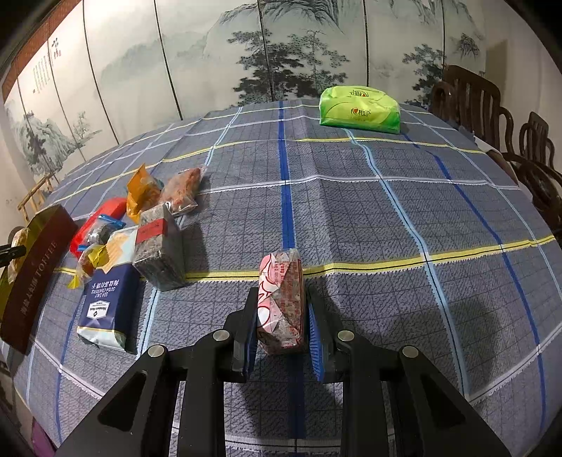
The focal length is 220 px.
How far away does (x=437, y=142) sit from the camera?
27.5cm

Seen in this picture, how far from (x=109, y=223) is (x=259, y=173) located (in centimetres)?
18.7

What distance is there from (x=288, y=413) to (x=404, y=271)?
118 mm

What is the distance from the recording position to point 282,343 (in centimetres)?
9.1

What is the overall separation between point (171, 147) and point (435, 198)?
42.6cm

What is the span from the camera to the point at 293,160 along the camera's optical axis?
24.7cm

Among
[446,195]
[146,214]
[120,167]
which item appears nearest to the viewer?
[146,214]

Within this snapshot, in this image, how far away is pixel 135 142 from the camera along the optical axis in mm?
472

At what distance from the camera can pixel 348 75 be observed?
80.4cm

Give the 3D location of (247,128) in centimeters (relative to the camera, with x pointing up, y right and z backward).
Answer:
(19.8, -6.2, -35.2)

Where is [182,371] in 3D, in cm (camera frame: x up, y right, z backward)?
(-4.8, -3.6, -6.1)

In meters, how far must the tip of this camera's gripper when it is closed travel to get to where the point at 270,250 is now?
0.042

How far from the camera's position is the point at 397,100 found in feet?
2.896

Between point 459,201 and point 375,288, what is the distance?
0.514ft

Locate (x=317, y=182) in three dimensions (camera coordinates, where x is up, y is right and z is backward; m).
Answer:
(0.056, 0.035, -0.211)

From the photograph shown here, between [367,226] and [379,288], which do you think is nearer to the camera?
[379,288]

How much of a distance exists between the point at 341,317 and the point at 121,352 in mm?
158

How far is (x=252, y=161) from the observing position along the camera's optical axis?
0.257m

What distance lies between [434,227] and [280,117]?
34.1cm

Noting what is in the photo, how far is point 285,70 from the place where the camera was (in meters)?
0.778

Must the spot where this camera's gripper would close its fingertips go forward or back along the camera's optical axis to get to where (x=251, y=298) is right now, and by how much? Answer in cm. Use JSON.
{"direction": "back", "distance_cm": 2.5}

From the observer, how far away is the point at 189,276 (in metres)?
0.151

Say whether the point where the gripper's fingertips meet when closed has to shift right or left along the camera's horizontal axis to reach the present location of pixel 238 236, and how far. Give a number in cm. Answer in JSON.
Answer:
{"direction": "left", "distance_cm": 3.6}

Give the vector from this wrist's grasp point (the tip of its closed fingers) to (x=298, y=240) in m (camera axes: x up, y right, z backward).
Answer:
(0.034, 0.011, -0.034)

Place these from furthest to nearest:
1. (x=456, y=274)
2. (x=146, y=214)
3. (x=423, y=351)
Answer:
(x=146, y=214), (x=456, y=274), (x=423, y=351)

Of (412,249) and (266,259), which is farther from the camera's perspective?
(412,249)

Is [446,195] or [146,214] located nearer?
[146,214]
